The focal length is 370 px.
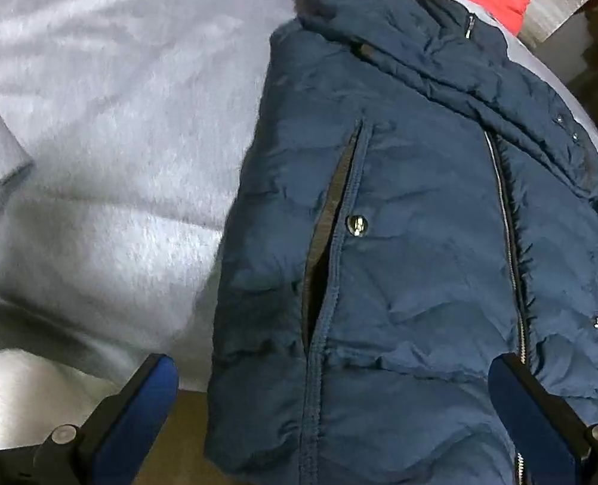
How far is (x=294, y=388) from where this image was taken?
0.553ft

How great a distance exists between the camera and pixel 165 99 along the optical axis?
243mm

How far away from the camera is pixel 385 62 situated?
0.312 metres

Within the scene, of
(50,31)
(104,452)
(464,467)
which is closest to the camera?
(104,452)

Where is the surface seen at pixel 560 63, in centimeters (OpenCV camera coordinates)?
(95.1, -68.3, 98.4)

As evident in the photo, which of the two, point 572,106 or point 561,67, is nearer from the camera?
point 572,106

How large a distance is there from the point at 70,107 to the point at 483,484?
36.2 cm

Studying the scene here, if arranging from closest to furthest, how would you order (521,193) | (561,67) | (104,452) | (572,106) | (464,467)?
(104,452)
(464,467)
(521,193)
(572,106)
(561,67)

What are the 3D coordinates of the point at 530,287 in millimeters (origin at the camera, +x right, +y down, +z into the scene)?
(194, 37, 263)

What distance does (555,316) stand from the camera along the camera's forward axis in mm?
258

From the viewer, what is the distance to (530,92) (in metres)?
0.388

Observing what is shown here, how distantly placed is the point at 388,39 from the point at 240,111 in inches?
6.84

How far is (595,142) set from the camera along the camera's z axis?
63.6cm

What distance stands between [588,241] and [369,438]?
1.240ft

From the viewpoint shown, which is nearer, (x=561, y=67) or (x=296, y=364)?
(x=296, y=364)

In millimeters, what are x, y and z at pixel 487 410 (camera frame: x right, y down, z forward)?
(111, 101, 182)

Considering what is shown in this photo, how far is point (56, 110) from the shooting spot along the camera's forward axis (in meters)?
0.214

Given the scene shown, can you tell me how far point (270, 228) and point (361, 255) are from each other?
57mm

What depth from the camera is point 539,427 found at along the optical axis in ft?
0.222

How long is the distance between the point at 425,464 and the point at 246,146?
0.739 feet

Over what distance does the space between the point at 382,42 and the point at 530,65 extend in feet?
1.998

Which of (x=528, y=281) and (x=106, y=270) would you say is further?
(x=528, y=281)

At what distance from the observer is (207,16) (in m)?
0.298
